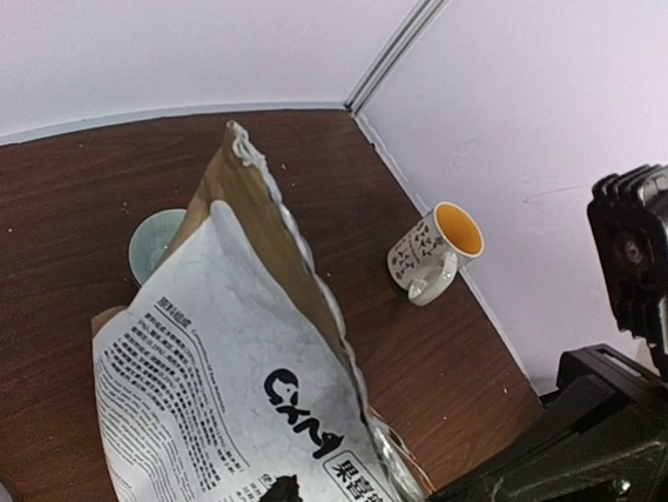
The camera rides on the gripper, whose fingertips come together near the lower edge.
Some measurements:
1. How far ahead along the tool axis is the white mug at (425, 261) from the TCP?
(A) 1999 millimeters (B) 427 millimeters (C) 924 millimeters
B
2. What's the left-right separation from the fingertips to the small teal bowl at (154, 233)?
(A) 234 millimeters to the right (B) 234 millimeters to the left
B
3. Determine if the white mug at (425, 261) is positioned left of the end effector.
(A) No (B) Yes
A
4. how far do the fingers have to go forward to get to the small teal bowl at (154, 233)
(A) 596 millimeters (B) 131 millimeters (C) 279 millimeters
C
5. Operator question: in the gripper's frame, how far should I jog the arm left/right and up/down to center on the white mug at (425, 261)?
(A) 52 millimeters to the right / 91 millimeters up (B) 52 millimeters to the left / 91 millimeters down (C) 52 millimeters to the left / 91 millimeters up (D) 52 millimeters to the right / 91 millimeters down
D
